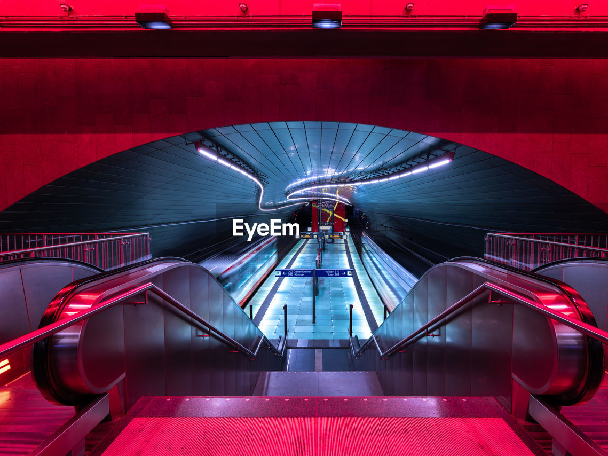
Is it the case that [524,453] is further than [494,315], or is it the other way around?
[494,315]

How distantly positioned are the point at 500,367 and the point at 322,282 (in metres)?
13.9

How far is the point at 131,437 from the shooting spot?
166cm

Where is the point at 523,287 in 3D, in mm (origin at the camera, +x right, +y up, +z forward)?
(1544, -413, 1889)

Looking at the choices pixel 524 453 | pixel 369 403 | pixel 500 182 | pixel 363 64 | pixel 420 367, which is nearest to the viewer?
pixel 524 453

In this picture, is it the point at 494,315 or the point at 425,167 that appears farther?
the point at 425,167

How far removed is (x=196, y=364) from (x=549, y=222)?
898cm

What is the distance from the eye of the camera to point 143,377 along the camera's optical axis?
7.69ft

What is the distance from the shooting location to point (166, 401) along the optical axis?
6.97ft

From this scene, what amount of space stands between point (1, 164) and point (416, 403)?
307 inches

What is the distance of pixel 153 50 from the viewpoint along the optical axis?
16.0 ft

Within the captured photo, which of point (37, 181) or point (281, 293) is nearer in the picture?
point (37, 181)

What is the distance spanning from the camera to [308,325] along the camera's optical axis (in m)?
11.0

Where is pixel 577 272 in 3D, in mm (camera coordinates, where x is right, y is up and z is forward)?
(3662, -587, 3555)

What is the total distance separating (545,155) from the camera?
5.01m

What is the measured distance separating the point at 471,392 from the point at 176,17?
6219 mm

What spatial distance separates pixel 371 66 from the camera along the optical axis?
5220 mm

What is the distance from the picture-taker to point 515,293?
70.9 inches

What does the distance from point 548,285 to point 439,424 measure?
1.18 m

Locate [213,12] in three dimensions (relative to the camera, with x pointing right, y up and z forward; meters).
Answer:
(-1.40, 3.38, 4.51)

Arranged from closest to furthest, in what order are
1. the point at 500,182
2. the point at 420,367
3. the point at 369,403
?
the point at 369,403
the point at 420,367
the point at 500,182

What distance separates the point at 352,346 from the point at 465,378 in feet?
20.1

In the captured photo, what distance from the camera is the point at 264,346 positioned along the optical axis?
6951 mm
